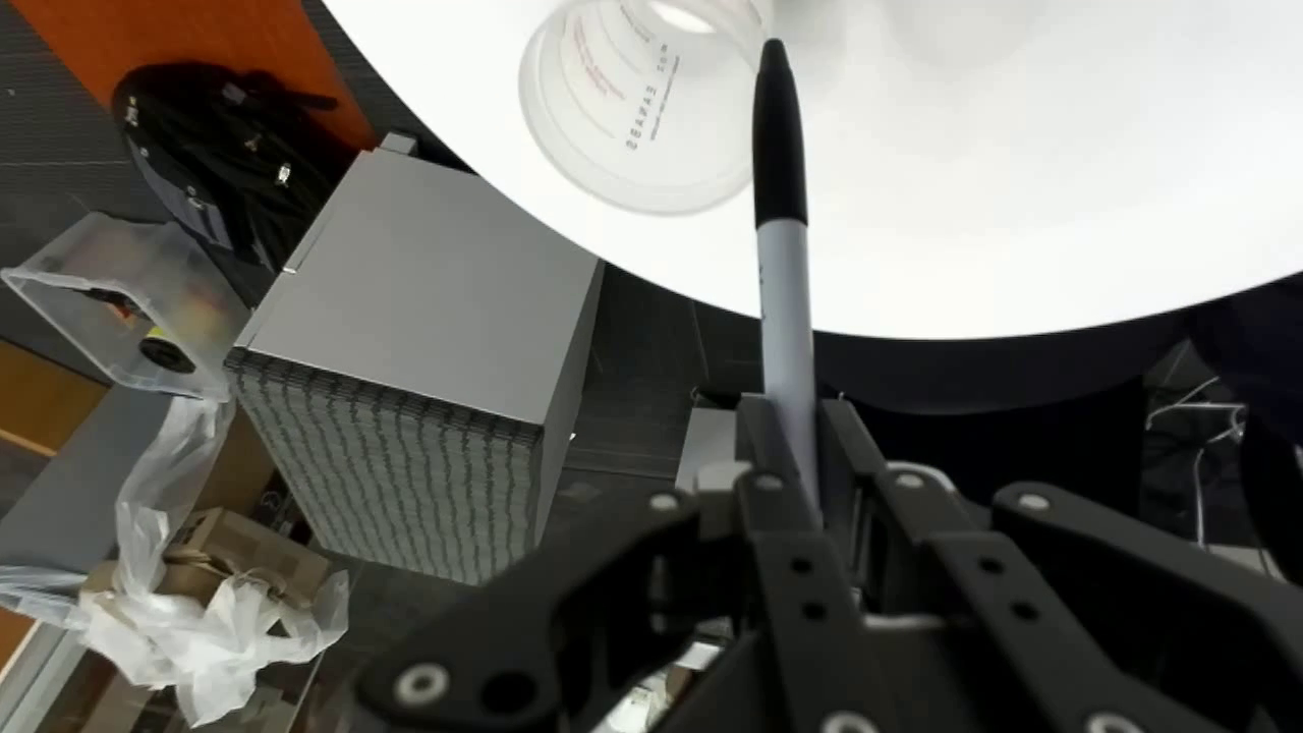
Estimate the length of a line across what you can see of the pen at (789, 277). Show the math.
Actual size ≈ 1.1 cm
Opposite edges: (760, 279), (809, 276)
Size in pixels = √((809 - 760)² + (279 - 276)²) = 49 px
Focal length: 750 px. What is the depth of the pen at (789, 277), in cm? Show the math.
Distance from the camera = focal length · actual size / size in pixels = 750 · 1.1 / 49 = 16.8 cm
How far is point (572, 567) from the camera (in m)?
0.104
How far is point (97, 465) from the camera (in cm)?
223.3
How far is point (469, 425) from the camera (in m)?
1.209
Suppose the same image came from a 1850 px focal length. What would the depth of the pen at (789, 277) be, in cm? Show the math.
Distance from the camera = focal length · actual size / size in pixels = 1850 · 1.1 / 49 = 41.5 cm
